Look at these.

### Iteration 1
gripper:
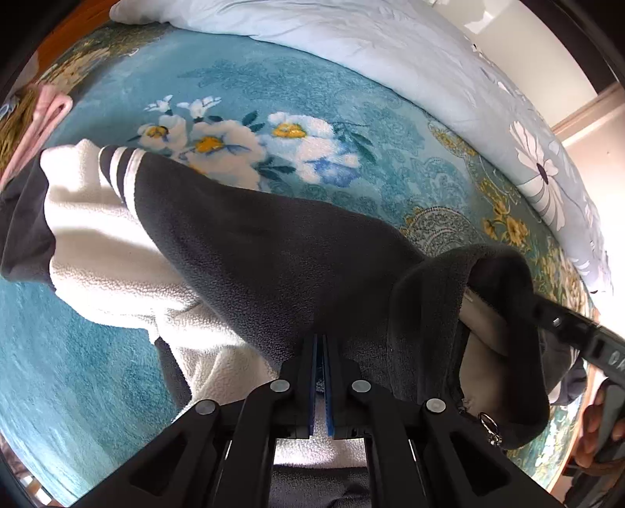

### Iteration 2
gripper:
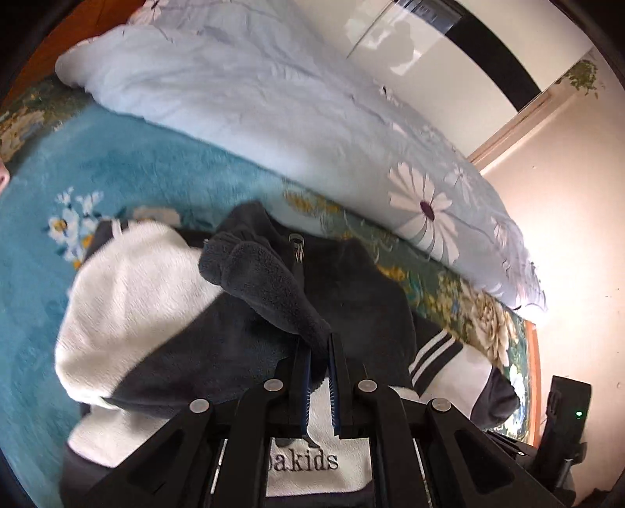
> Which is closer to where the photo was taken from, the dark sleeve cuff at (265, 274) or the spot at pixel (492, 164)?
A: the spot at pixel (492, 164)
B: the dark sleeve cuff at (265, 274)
B
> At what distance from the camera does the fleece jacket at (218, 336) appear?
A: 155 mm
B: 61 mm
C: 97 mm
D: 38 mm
A
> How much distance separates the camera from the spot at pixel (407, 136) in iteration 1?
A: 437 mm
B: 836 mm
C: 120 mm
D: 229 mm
D
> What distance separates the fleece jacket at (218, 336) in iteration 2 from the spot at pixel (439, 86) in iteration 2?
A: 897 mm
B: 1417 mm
B
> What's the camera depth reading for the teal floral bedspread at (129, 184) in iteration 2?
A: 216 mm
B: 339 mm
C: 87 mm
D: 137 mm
A
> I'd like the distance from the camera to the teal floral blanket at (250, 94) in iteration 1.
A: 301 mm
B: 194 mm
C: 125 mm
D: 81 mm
B
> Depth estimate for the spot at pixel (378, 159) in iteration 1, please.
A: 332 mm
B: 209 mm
B
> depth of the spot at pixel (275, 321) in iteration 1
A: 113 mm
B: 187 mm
A
